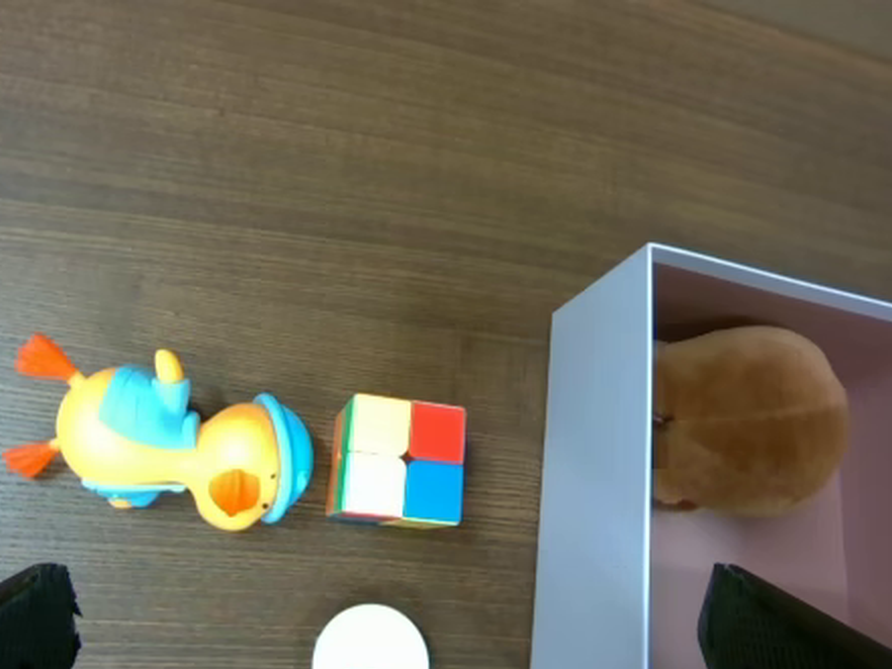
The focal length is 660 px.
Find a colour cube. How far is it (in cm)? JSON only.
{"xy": [401, 437], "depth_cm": 27.5}
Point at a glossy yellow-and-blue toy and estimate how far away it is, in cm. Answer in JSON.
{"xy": [140, 447], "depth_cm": 25.2}
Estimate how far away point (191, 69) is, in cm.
35.7
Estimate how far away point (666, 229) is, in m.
0.401
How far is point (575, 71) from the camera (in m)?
0.419
